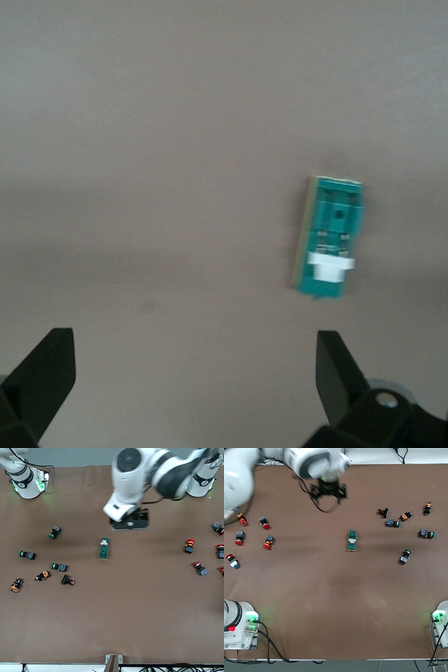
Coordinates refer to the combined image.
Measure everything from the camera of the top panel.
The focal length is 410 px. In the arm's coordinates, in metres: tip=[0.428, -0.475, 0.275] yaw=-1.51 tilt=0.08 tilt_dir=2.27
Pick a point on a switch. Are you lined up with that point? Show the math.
Switch: at (328, 237)
Going straight down, the gripper lands at: (228, 219)
Error right in the image ~ 0.100 m
Error up in the image ~ -0.009 m
Image right, in the arm's axes = (cos(yaw), sin(yaw)) = (cos(-1.51), sin(-1.51)) = (0.061, -0.998)
Image up, in the arm's axes = (-sin(yaw), cos(yaw)) = (0.998, 0.061)
Move = error right * image right + error up * image up = 0.100 * (0.061, -0.998) + (-0.009) * (0.998, 0.061) = (-0.003, -0.100) m
Target = tip + move = (0.428, -0.475) + (-0.003, -0.100) = (0.425, -0.575) m
Distance to move = sqrt((-0.003)**2 + (-0.100)**2) = 0.100 m
Lined up (within 0.02 m)? 0.100 >= 0.02, so no
